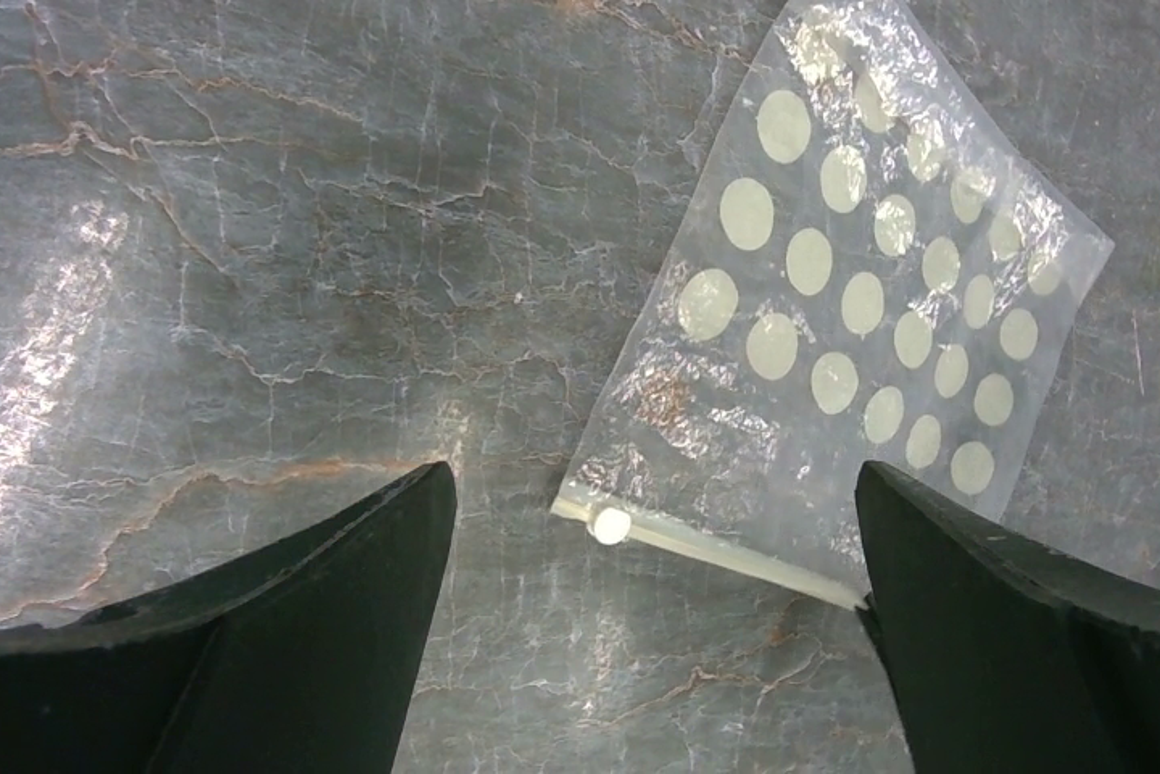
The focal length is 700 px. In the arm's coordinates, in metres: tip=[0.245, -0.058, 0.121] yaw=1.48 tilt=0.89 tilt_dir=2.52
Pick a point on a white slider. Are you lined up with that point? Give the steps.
White slider: pixel (613, 524)
Spot straight below the gripper: (486, 403)
Error right in the picture ~ 0.047 m
Error up in the picture ~ -0.051 m
Picture right, in the arm's axes = (cos(yaw), sin(yaw)) = (cos(1.48), sin(1.48)) = (0.091, 0.996)
Picture up, in the arm's axes = (-sin(yaw), cos(yaw)) = (-0.996, 0.091)
Move = error right * picture right + error up * picture up = 0.047 * (0.091, 0.996) + (-0.051) * (-0.996, 0.091) = (0.055, 0.042) m
Target = tip + move = (0.245, -0.058) + (0.055, 0.042) = (0.300, -0.016) m
Distance to move = sqrt(0.055**2 + 0.042**2) = 0.069 m
Lined up (within 0.02 m)? 0.069 >= 0.02, so no
